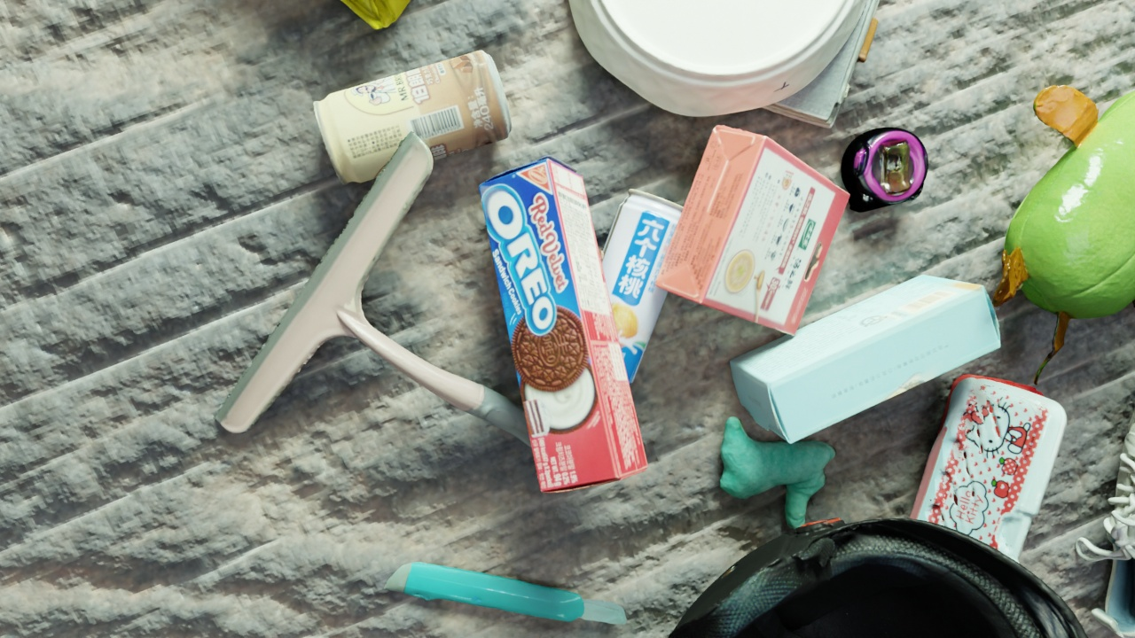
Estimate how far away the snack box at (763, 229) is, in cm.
56.5
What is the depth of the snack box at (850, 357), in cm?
59.2
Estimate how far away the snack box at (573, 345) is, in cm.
52.6
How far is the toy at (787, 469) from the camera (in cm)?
62.3
